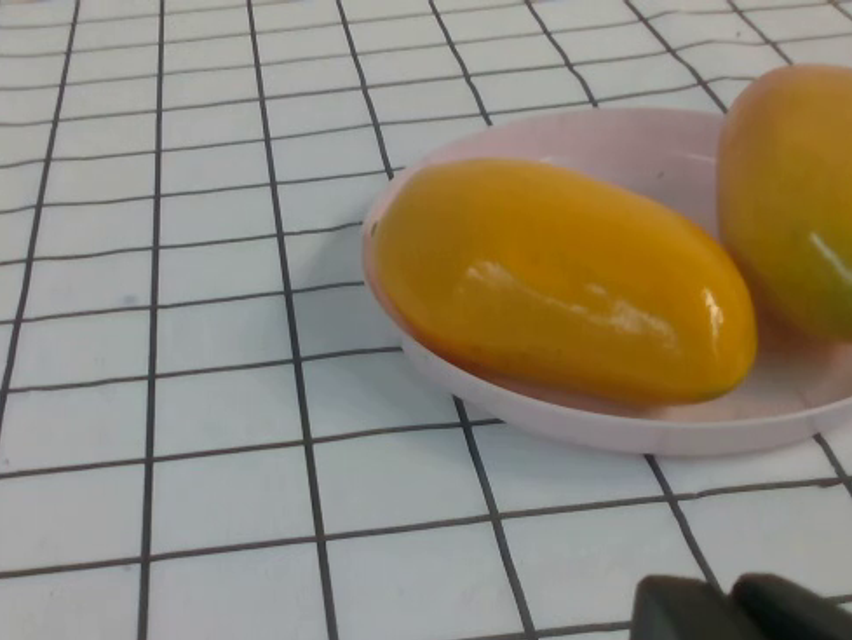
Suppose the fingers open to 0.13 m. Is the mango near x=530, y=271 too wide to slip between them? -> no
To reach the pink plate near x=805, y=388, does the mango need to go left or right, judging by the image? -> right
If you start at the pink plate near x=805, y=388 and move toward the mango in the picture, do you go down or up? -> up
